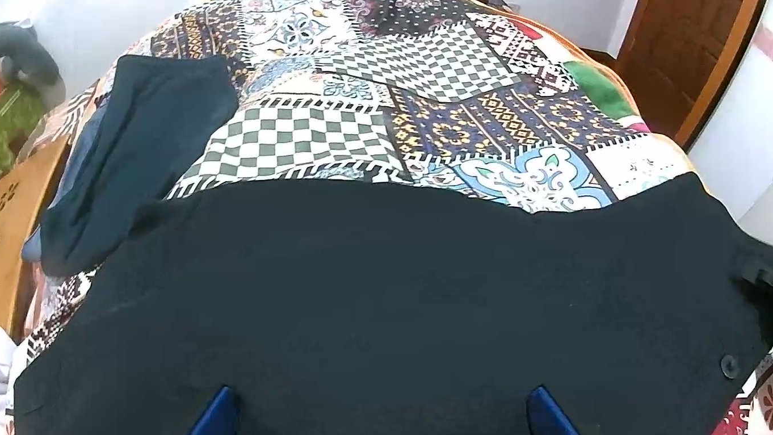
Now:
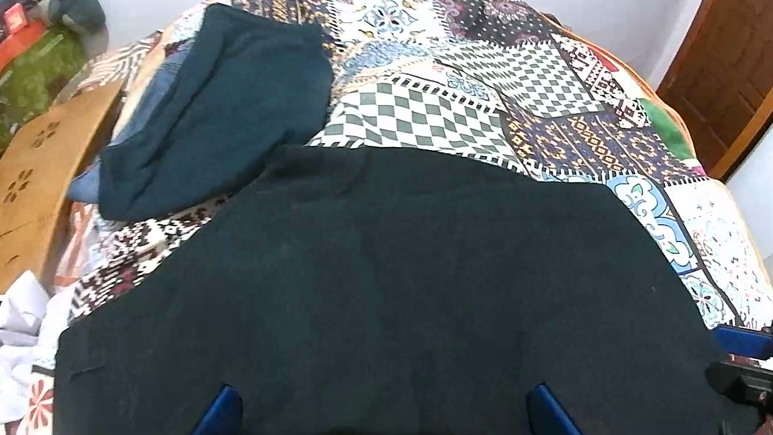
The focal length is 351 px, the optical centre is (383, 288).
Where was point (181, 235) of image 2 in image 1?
hidden
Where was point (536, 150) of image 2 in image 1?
[425, 141]
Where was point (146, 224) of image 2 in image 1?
[77, 277]
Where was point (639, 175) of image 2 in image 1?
[557, 144]
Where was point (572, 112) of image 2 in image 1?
[483, 91]
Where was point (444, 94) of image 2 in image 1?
[317, 104]
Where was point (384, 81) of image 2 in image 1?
[254, 106]
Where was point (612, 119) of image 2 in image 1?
[531, 89]
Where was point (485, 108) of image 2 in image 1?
[367, 108]
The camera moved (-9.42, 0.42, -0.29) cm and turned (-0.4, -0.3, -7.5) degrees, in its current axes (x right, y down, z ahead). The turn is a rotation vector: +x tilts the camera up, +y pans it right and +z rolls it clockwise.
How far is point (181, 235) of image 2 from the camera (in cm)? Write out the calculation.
In image 1: hidden, so can't triangulate
Depth: about 26.6 cm
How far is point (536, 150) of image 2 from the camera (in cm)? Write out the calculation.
In image 1: (425, 141)
Lens distortion: too large to triangulate
Depth: about 30.8 cm
